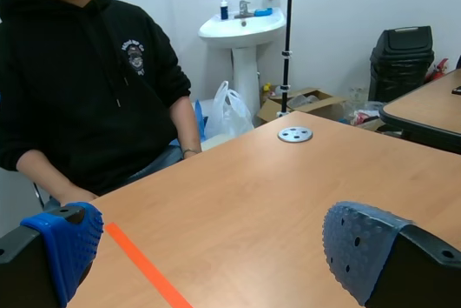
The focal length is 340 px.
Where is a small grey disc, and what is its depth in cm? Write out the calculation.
Pixel: (292, 135)
Endpoints: (279, 134), (312, 134)
Size in the image = 312 − 279 = 33 px
Physical size ≈ 7.5 cm
Depth = focal length × physical size / size in the image = 340 × 7.5 / 33 = 77.3 cm
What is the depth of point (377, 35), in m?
2.161
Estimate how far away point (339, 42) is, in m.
2.247
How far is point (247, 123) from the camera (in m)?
2.168
